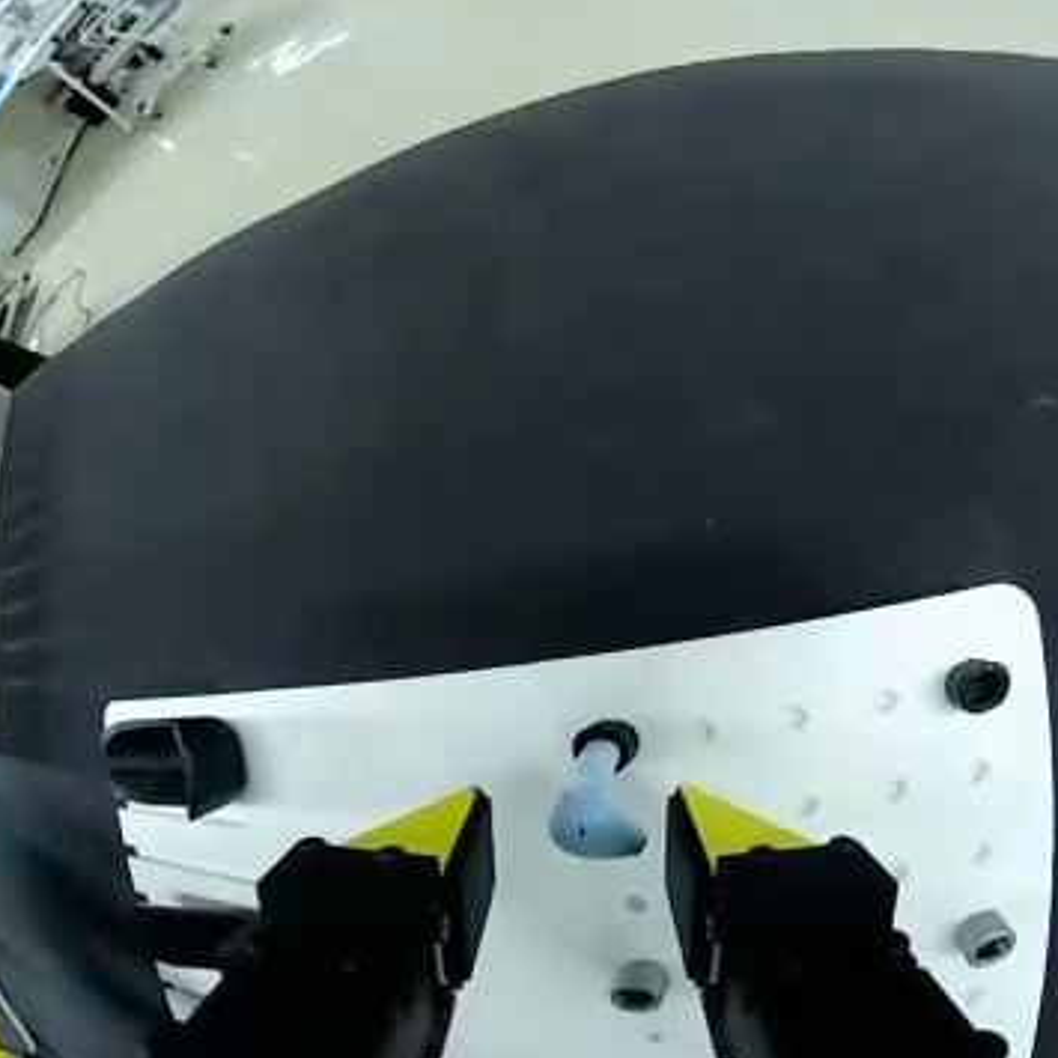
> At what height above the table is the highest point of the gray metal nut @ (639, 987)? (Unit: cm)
1.8
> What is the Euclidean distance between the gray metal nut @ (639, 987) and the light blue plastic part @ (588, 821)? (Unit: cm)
5.1
